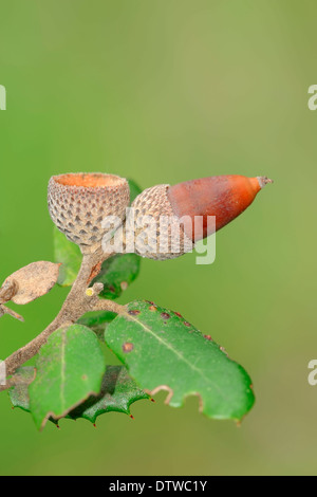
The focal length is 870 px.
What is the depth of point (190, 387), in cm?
16.1
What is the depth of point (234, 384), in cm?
16.1
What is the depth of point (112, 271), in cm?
21.8
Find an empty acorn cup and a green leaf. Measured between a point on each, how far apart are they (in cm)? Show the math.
Empty acorn cup: pixel (87, 205), depth ≈ 17.6 cm
Green leaf: pixel (179, 361), depth ≈ 16.5 cm
Offset across the image ≈ 3.5 cm
Depth offset = 17.6 - 16.5 = 1.1 cm
Distance = √(offset across the image² + depth offset²) = √(3.5² + 1.1²) = 3.7 cm
